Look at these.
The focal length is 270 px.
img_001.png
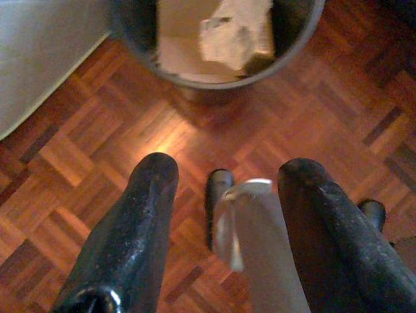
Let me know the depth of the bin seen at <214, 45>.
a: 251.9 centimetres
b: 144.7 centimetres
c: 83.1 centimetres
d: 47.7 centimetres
d

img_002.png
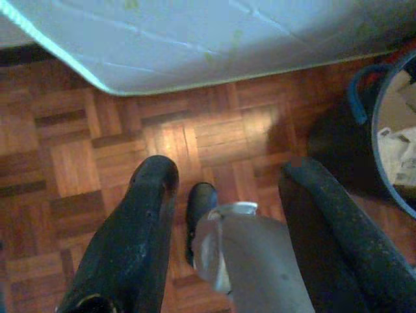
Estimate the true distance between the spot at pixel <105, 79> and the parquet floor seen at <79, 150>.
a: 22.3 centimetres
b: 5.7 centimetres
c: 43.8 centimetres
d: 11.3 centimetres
a

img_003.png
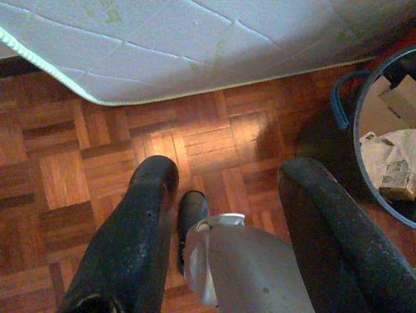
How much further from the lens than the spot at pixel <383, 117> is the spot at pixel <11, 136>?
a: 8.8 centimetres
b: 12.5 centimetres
b

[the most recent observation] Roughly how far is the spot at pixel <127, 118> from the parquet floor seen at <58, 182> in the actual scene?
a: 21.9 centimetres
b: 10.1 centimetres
a

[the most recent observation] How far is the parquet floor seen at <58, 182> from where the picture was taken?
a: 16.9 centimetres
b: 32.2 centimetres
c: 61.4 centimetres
c

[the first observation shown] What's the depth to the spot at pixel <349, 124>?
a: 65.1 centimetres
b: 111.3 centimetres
a

